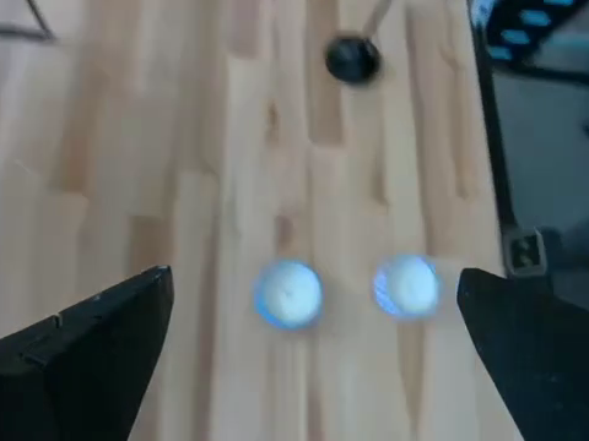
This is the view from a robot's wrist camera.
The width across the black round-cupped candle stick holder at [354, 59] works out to 0.067 m.
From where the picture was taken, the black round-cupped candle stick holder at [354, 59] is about 0.463 m away.
